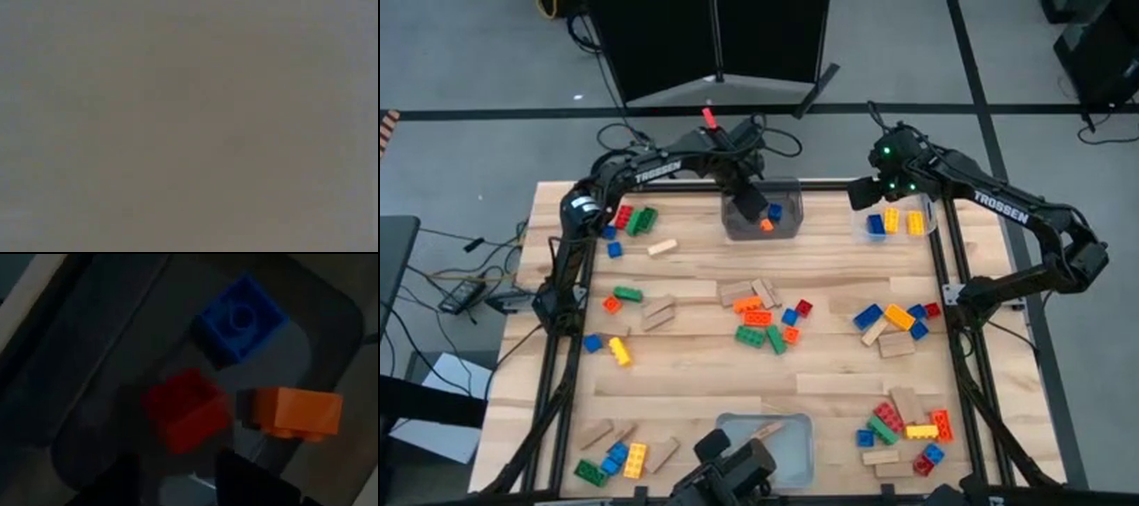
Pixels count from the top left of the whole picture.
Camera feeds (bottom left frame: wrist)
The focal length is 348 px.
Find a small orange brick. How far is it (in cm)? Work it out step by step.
Location: (292, 413)
Edges: (251, 409), (339, 419)
Size in pixels = √((339 - 251)² + (419 - 409)²) = 89 px
True size ≈ 4.3 cm
Depth = focal length × true size / size in pixels = 348 × 4.3 / 89 = 16.8 cm
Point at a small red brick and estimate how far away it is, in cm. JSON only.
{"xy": [183, 409], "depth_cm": 16.2}
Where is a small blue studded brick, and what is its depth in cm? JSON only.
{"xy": [240, 318], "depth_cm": 16.9}
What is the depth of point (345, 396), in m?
0.20
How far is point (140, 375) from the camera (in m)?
0.19
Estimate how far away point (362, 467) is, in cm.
20.0
